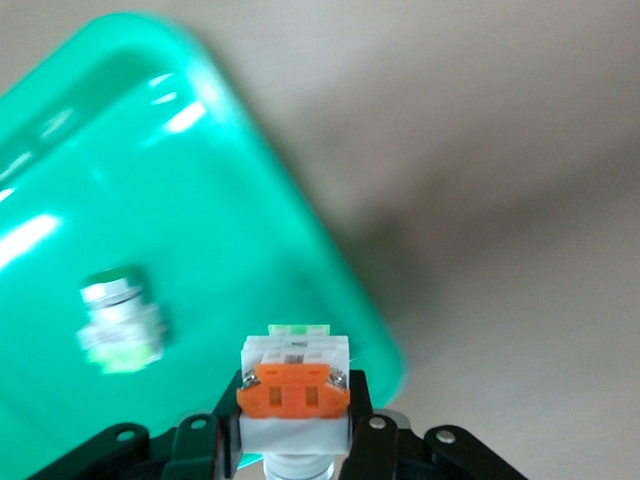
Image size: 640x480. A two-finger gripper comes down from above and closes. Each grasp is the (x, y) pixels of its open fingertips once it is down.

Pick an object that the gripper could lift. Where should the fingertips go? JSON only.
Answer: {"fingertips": [[81, 323], [168, 307]]}

